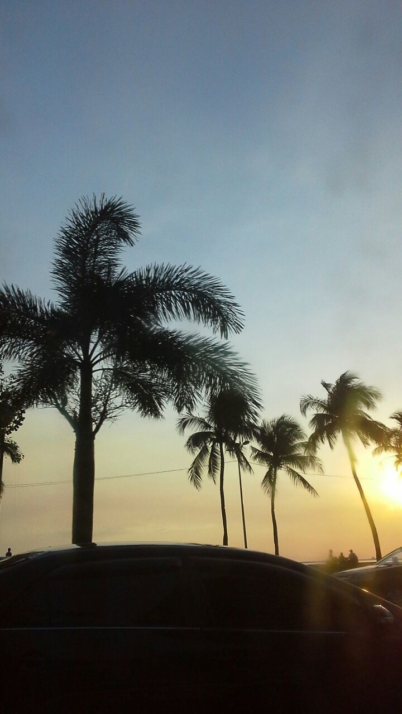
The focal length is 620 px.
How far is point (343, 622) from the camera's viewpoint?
386cm

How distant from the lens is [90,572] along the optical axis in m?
3.60

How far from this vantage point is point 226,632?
3.55 m

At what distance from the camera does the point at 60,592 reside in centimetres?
351

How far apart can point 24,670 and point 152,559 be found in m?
0.90

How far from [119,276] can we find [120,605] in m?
9.54

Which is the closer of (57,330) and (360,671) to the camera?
(360,671)

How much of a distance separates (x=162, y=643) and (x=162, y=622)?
0.38 ft

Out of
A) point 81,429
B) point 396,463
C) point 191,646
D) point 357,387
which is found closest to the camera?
point 191,646

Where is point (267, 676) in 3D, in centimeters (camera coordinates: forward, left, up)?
(349, -37, -179)

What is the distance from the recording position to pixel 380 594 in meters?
10.1

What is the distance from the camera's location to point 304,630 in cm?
371

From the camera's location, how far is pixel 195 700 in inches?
131

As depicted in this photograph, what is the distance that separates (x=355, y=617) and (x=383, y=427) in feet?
124

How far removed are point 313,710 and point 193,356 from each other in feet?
28.6

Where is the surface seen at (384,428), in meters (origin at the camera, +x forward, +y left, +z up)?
(39.97, -11.77, -4.60)

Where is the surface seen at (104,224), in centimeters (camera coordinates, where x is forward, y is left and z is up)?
(1308, 202, 278)

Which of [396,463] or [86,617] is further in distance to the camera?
[396,463]

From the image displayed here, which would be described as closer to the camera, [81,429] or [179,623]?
[179,623]

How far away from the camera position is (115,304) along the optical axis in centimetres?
1177

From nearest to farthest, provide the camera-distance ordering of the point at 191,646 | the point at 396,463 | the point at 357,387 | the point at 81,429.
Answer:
the point at 191,646 → the point at 81,429 → the point at 357,387 → the point at 396,463

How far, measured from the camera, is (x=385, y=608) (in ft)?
13.7

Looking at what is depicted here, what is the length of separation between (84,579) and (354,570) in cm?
835
